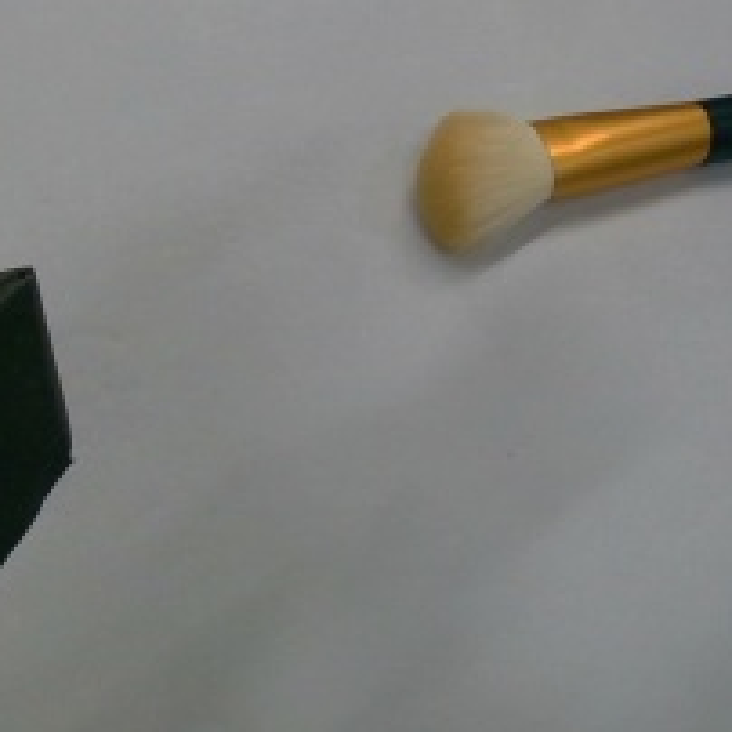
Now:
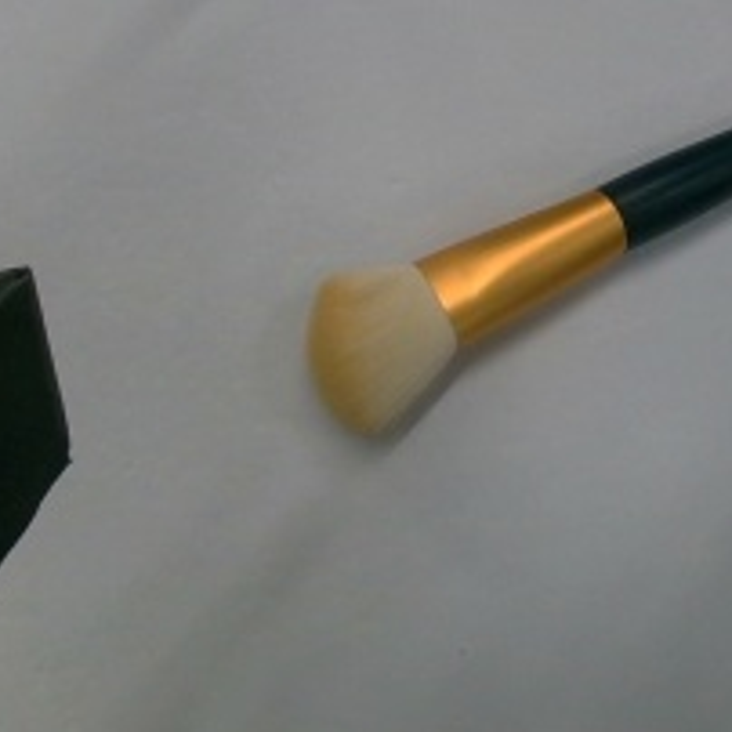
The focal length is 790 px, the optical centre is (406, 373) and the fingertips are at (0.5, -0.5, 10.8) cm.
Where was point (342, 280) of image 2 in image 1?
[465, 111]
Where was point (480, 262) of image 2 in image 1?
[582, 131]
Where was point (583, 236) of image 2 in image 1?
[674, 132]
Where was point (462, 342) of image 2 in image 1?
[557, 188]
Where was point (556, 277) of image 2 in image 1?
[644, 160]
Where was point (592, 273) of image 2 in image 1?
[676, 169]
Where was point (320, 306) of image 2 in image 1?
[441, 127]
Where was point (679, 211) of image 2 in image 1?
out of view
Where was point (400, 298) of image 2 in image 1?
[514, 132]
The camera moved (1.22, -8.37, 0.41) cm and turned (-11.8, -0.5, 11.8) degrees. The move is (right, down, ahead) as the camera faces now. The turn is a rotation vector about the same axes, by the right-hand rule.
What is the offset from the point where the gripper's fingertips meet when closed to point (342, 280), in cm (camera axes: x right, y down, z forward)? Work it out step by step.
In image 1: (465, 111)
Lens distortion: small
With the camera's turn undone = (465, 111) rotated by (11.8, 0.5, -11.8) degrees = (400, -93)
Shift in y = -93 - 280 = -373 px
Pixels from centre = -93 - 373 = -466 px
Depth = (focal length × move down - pixels from centre × move ahead) / shift = (790 × (-8.37) - (-466) × 0.41) / (-373) = (-6612.3 - (-191.06)) / (-373) = -6421.24 / (-373) = 17.2 cm
Right of the camera = (x - centre x) × depth / focal length = (342 - 406) × 17.2 / 790 = -1.4 cm
Down from the camera = (y - centre y) × depth / focal length = (280 - 373) × 17.2 / 790 = -2.0 cm
From the fingertips = (right, down, depth) - fingertips = (-1.4, -2.0, 17.2) - (0.5, -0.5, 10.8) = (-1.9, -1.5, 6.4) cm
Between the fingers? no
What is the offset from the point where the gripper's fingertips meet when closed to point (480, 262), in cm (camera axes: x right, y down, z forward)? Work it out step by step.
In image 1: (582, 131)
Lens distortion: small
With the camera's turn undone = (582, 131) rotated by (11.8, 0.5, -11.8) degrees = (530, -98)
Shift in y = -98 - 262 = -360 px
Pixels from centre = -98 - 373 = -471 px
Depth = (focal length × move down - pixels from centre × move ahead) / shift = (790 × (-8.37) - (-471) × 0.41) / (-360) = (-6612.3 - (-193.11)) / (-360) = -6419.19 / (-360) = 17.8 cm
Right of the camera = (x - centre x) × depth / focal length = (480 - 406) × 17.8 / 790 = 1.7 cm
Down from the camera = (y - centre y) × depth / focal length = (262 - 373) × 17.8 / 790 = -2.5 cm
From the fingertips = (right, down, depth) - fingertips = (1.7, -2.5, 17.8) - (0.5, -0.5, 10.8) = (1.2, -2.0, 7.0) cm
Between the fingers? no
